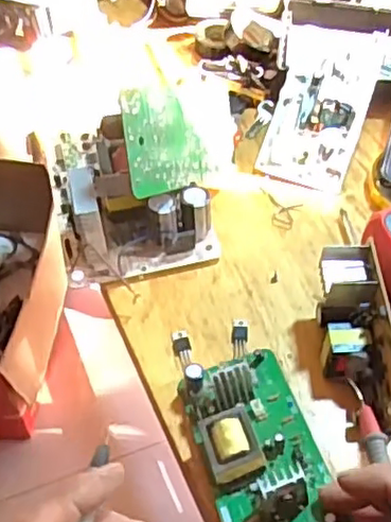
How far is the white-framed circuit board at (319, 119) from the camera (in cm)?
54.3
